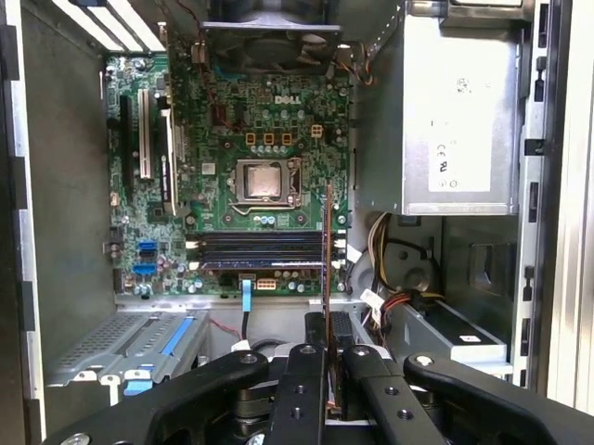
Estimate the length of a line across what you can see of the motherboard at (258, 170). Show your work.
Real size: about 24.5 cm
Opposite edges: (109, 171), (348, 170)
Size in pixels = sqrt((348 - 109)^2 + (171 - 170)^2) = 239 px
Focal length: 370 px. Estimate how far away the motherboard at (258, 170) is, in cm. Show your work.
Distance = focal length * real size / size in pixels = 370 * 24.5 / 239 = 37.9 cm
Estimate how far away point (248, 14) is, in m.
0.233
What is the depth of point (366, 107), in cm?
34.3
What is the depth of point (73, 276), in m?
0.311
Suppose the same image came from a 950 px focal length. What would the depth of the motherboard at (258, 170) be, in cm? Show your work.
Distance = focal length * real size / size in pixels = 950 * 24.5 / 239 = 97.4 cm
